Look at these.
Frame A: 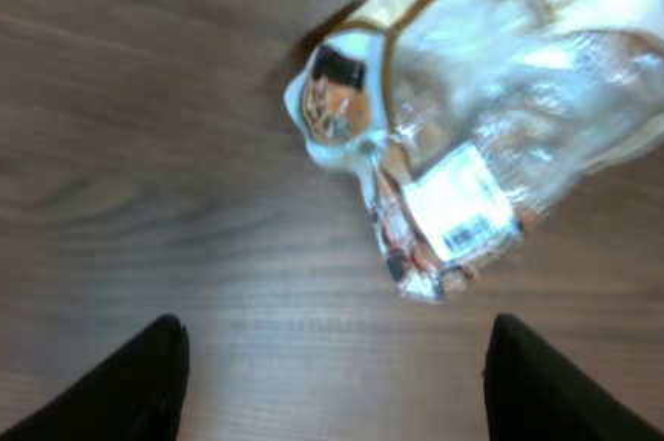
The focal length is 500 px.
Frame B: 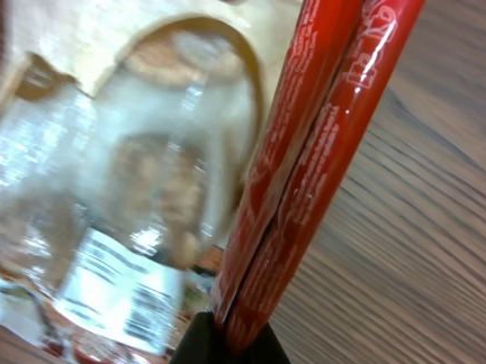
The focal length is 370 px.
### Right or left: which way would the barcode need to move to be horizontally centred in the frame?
right

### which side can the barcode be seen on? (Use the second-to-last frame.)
right

